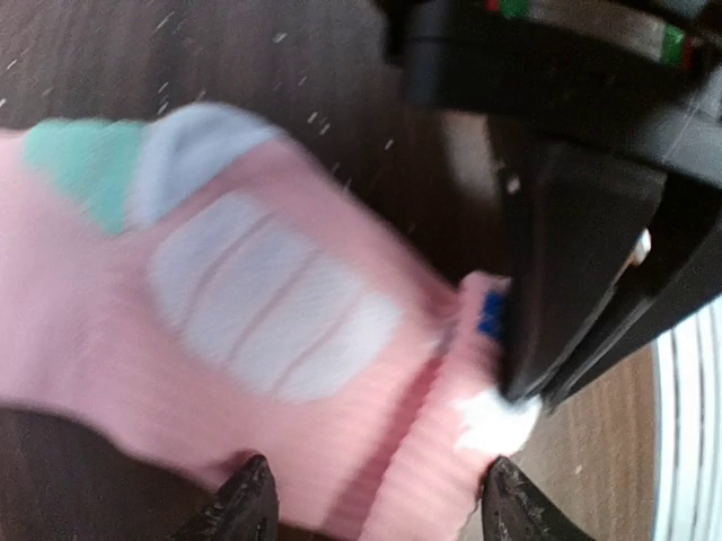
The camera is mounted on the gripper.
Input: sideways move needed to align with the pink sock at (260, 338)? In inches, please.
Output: 1.2 inches to the left
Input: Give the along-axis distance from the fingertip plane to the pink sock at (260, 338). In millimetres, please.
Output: 20 millimetres
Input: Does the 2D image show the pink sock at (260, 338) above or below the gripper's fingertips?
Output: above
